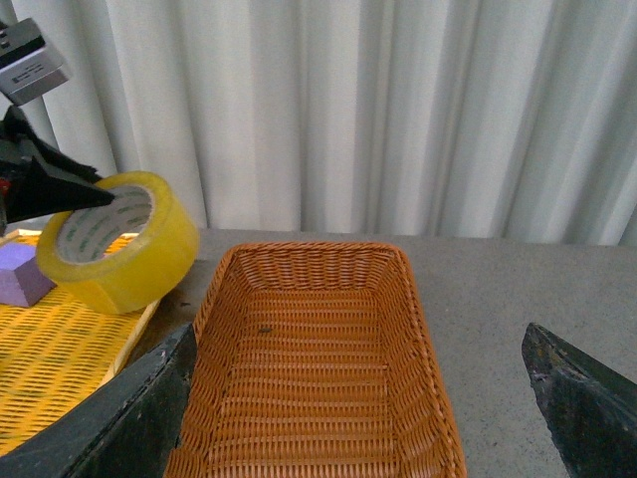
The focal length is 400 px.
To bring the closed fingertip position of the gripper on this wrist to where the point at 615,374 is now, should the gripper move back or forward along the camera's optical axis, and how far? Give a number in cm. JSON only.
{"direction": "back", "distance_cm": 2.0}

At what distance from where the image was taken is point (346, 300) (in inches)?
20.95

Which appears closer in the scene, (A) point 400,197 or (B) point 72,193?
(B) point 72,193

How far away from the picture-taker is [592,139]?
607 mm

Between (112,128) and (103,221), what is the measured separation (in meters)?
0.371

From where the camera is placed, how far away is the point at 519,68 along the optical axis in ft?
1.871

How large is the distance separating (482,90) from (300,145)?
301 mm

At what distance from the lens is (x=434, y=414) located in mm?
328

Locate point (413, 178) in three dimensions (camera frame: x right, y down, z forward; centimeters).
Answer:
(16.1, -11.1, 67.5)

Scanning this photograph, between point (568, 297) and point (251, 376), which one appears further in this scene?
point (568, 297)

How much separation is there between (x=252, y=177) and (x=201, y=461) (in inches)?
17.78

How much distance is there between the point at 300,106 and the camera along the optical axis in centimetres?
63.5

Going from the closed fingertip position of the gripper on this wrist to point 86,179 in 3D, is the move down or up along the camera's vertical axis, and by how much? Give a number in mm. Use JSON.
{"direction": "up", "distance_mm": 77}

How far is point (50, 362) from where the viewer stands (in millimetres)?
442

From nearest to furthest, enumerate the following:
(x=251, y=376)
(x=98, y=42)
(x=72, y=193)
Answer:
(x=72, y=193)
(x=251, y=376)
(x=98, y=42)

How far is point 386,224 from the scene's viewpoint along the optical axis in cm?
74.5

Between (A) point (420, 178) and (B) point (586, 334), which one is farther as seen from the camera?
(A) point (420, 178)

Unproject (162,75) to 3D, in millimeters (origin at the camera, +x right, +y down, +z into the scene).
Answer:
(-232, -250, 584)

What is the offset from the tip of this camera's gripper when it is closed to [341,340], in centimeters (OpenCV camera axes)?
(1.9, 9.1, 36.9)

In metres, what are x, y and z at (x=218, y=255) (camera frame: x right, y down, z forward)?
(-0.167, 0.019, 0.657)

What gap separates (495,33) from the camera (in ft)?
1.868

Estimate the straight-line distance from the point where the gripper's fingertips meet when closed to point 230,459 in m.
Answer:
0.304

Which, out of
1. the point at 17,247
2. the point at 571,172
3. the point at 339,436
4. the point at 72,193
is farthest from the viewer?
the point at 571,172

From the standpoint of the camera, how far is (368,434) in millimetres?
363

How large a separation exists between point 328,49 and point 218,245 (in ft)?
1.183

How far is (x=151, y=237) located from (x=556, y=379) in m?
0.293

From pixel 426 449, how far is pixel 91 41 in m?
0.698
